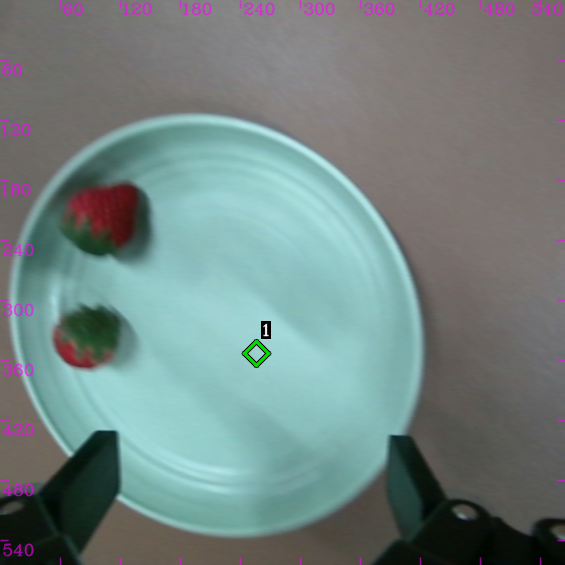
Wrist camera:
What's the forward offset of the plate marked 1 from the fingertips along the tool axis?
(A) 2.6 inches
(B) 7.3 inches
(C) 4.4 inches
(A)
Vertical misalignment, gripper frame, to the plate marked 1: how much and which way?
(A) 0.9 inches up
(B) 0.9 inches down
(A)
